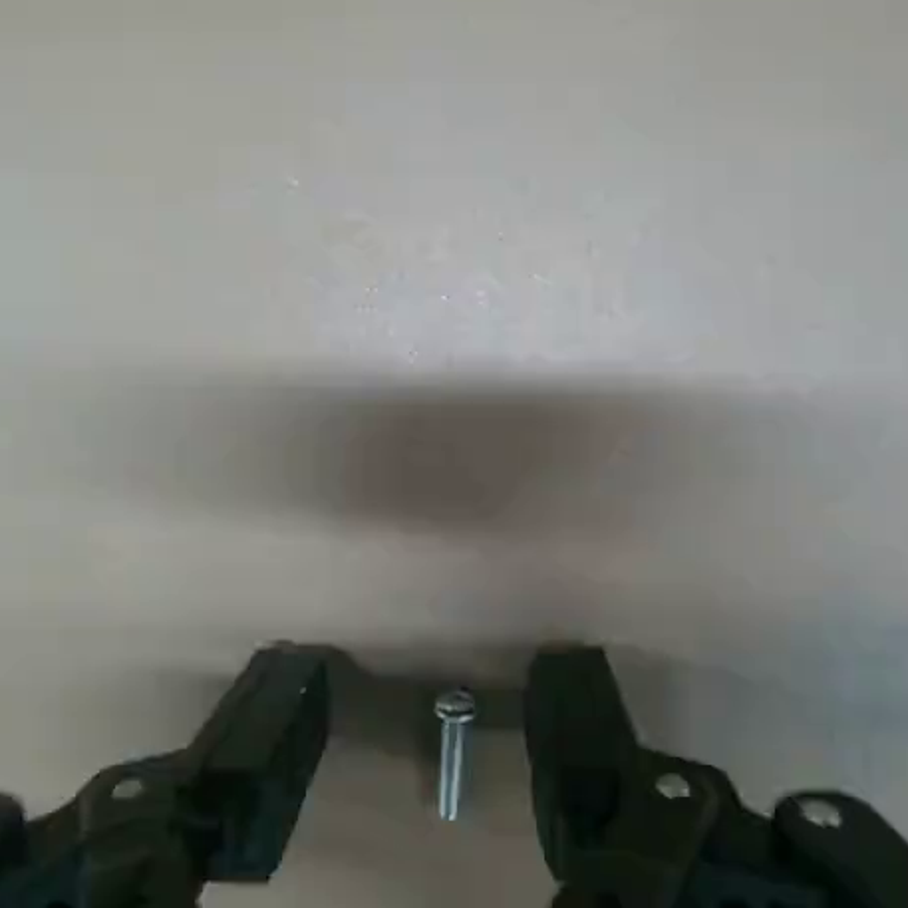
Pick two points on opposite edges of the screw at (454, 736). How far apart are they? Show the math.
Real size ≈ 2.9 cm
Endpoints: (454, 690), (454, 819)
Size in the image = 819 − 690 = 129 px
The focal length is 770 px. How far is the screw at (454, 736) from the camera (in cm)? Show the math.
Depth = focal length × real size / size in the image = 770 × 2.9 / 129 = 17.3 cm
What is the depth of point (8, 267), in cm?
15.8
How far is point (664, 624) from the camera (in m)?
0.160
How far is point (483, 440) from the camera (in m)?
0.157
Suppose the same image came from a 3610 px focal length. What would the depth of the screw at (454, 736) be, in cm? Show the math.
Depth = focal length × real size / size in the image = 3610 × 2.9 / 129 = 81.2 cm
